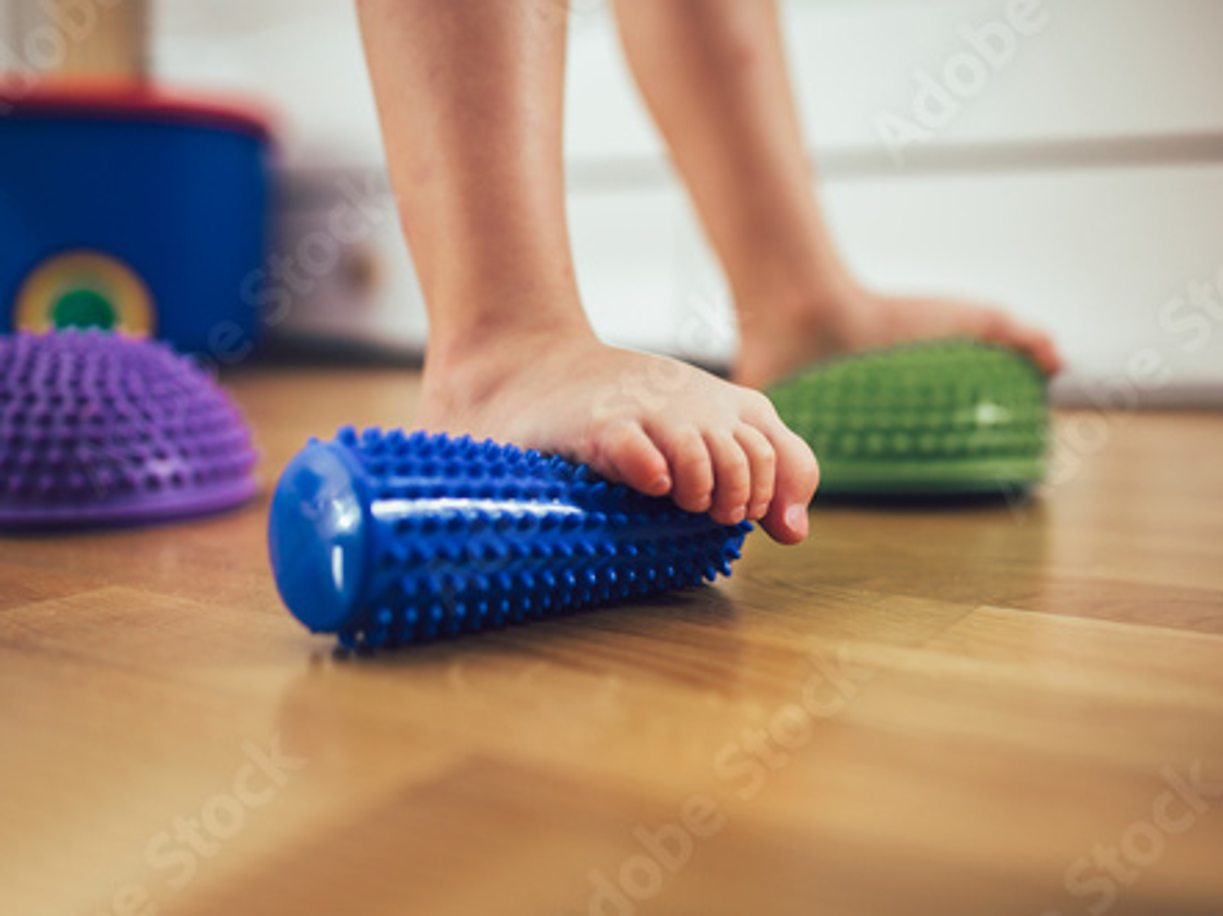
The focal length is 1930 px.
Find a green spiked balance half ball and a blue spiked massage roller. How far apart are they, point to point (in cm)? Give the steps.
Green spiked balance half ball: pixel (922, 419), depth ≈ 93.0 cm
Blue spiked massage roller: pixel (469, 541), depth ≈ 64.0 cm
Difference in the image plane ≈ 20.0 cm
Depth difference = 93.0 - 64.0 = 29.0 cm
Total distance = √(difference in the image plane² + depth difference²) = √(20.0² + 29.0²) = 35.2 cm
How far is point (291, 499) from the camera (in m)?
0.642
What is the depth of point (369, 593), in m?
0.624
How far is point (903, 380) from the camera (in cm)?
93.8
